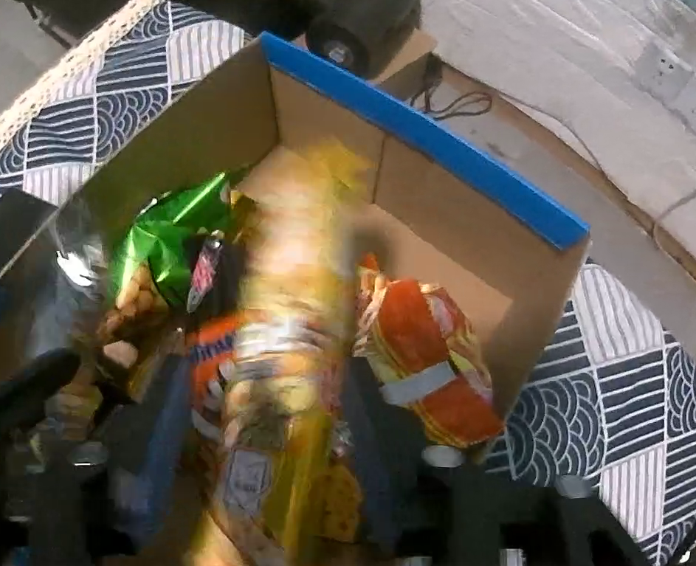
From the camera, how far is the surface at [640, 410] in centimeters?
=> 28.2
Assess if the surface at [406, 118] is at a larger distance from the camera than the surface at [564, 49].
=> no
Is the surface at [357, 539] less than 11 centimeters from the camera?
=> no
